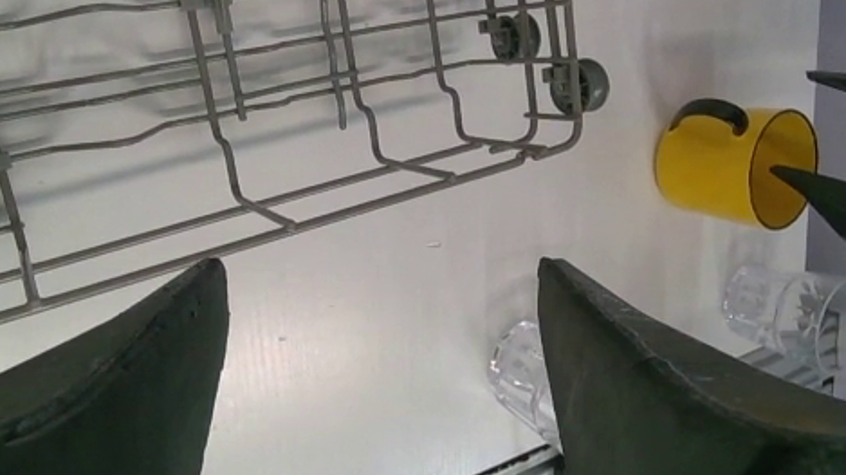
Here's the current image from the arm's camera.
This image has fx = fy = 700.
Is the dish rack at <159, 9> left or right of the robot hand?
Left.
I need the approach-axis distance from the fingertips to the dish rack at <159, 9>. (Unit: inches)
8.2 inches.
